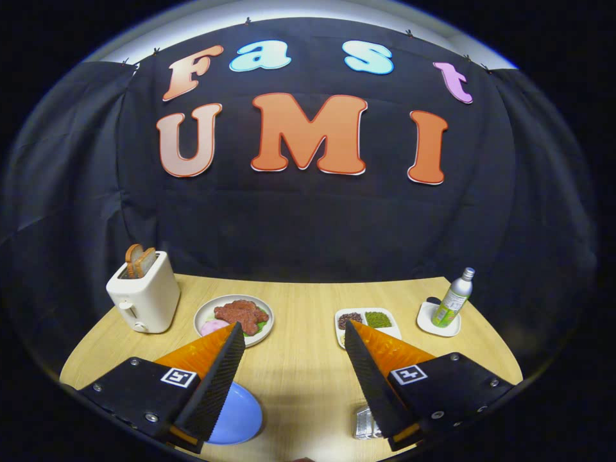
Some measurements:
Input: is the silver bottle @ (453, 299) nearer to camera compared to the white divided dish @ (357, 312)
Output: yes
